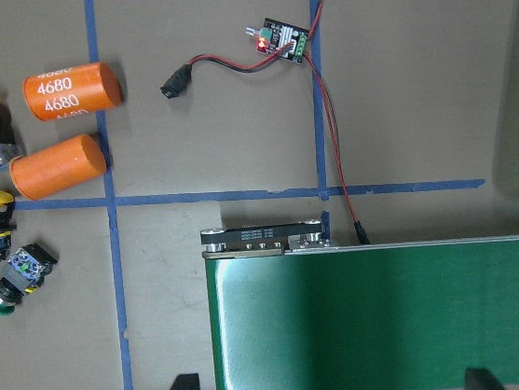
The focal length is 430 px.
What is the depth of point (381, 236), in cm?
49.6
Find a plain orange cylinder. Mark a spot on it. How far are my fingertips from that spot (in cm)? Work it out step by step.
Where the fingertips would meet: at (328, 380), depth ~ 16.0 cm
Plain orange cylinder: at (72, 162), depth ~ 44.2 cm
Forward = object depth - fingertip depth = 44.2 - 16.0 = 28.2 cm
Right of the fingertips ~ -24.1 cm
Down from the fingertips ~ -12.2 cm
Straight-line distance = sqrt(forward**2 + right**2 + down**2) = sqrt(28.2**2 + (-24.1)**2 + (-12.2)**2) = 39.0 cm
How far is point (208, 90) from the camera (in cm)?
47.4
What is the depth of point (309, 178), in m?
0.487
